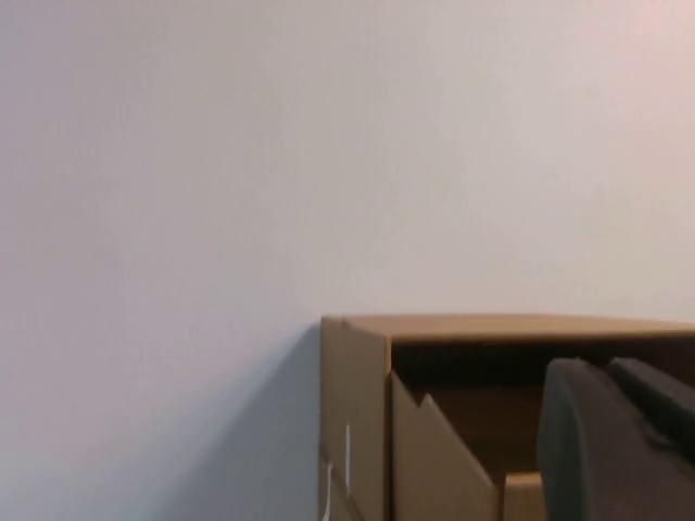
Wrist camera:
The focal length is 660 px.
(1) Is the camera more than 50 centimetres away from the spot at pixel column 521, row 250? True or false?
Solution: True.
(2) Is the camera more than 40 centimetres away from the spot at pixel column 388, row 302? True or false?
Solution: True.
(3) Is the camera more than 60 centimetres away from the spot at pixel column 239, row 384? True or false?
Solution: True.
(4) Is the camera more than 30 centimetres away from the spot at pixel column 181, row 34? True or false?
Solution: True.
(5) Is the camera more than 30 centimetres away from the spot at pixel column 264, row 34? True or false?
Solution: True.
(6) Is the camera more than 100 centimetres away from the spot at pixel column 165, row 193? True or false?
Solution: False.
